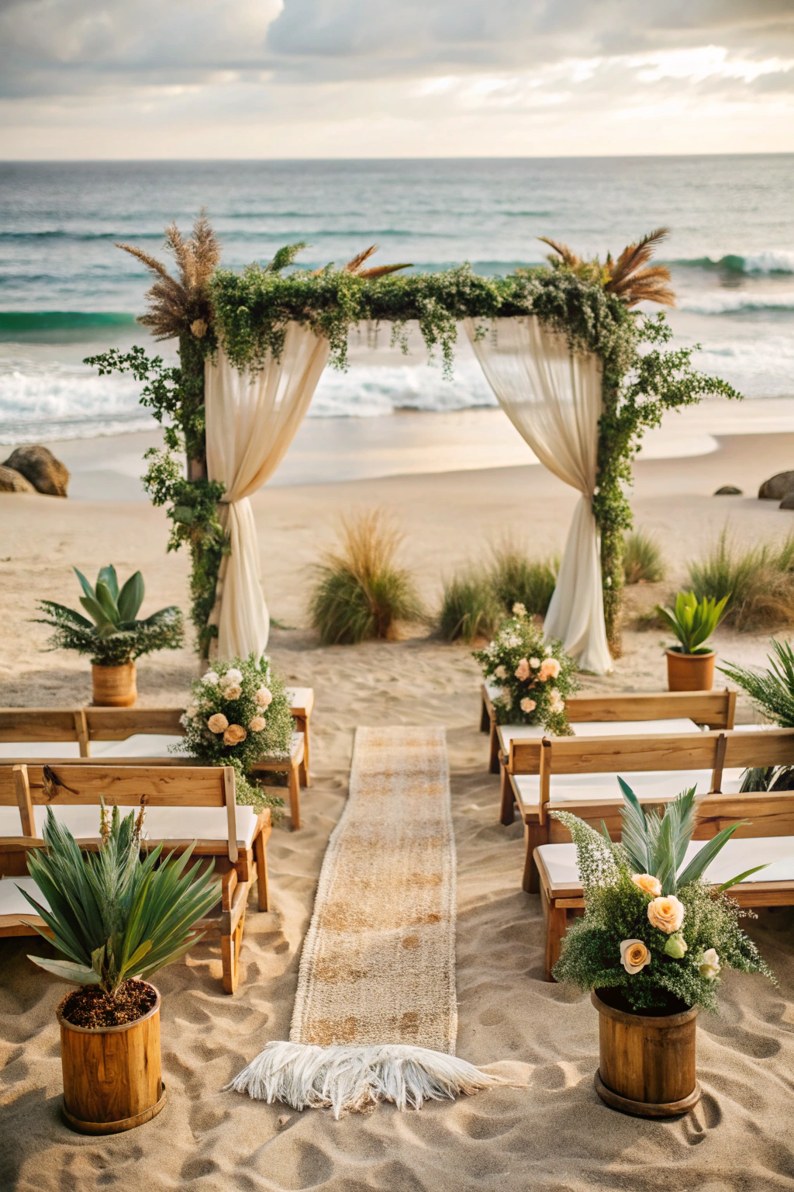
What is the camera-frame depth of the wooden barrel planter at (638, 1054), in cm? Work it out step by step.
Edge pixels: (591, 992), (692, 1107)
True span across the line of sight ≈ 36.2 cm
Span in pixels = √((692 − 591)² + (1107 − 992)²) = 153 px
Focal length ≈ 970 px
Distance from the camera = focal length × true span / span in pixels = 970 × 36.2 / 153 = 229.5 cm
